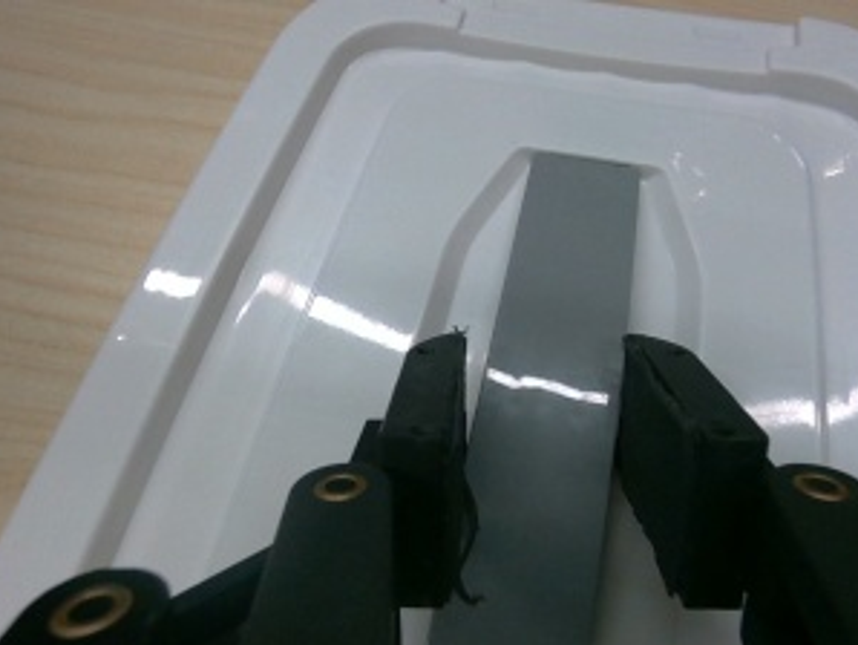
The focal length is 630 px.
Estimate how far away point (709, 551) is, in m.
0.075
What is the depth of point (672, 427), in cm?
7.7
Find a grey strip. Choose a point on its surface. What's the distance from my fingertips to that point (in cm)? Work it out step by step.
Where the fingertips would meet: pixel (540, 381), depth ≈ 11.2 cm
Grey strip: pixel (508, 643), depth ≈ 8.2 cm
Ahead = object depth − fingertip depth = 8.2 − 11.2 = -3.0 cm
Right of the fingertips ≈ -0.7 cm
Down from the fingertips ≈ 3.3 cm
Total distance = √(ahead² + right² + down²) = √((-3.0)² + (-0.7)² + 3.3²) = 4.5 cm
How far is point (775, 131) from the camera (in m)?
0.154
